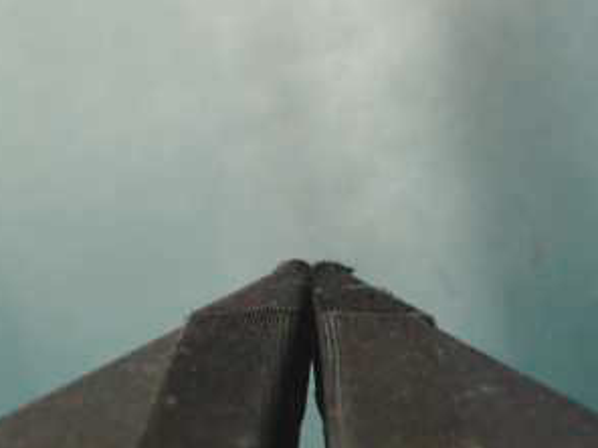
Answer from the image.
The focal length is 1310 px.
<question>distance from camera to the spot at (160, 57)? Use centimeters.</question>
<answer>42.7 cm</answer>
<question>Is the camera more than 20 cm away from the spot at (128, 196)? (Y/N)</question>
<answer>Y</answer>
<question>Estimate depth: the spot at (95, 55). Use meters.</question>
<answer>0.439 m</answer>
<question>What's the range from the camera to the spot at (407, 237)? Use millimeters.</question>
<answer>356 mm</answer>
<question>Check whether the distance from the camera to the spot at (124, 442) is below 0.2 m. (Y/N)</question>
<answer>Y</answer>
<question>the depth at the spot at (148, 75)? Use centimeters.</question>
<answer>42.5 cm</answer>
